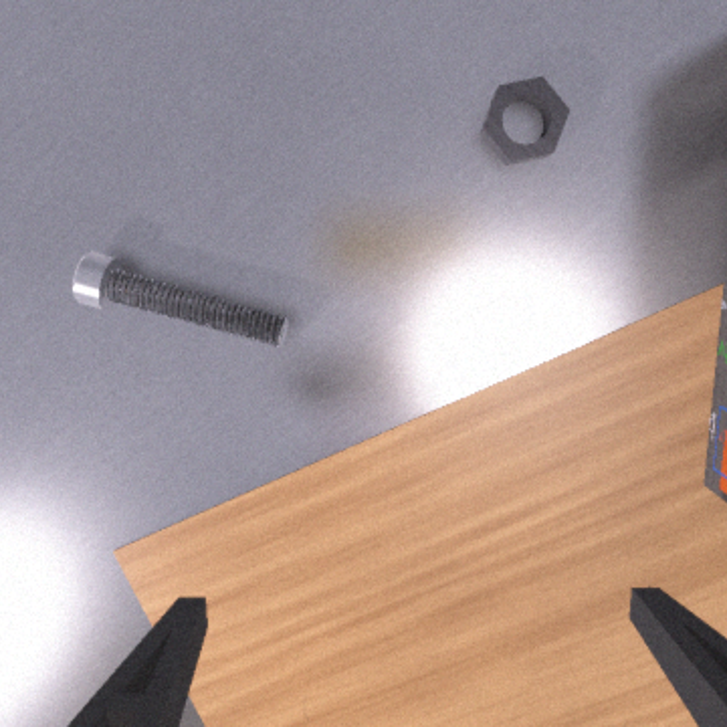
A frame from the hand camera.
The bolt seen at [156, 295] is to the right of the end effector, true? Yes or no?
No.
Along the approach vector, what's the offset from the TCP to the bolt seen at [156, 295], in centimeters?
6.9 cm.
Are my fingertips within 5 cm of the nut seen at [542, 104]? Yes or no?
No.
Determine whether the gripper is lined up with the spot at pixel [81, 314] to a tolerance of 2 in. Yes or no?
No.
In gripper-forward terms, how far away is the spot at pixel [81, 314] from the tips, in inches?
3.1 in.
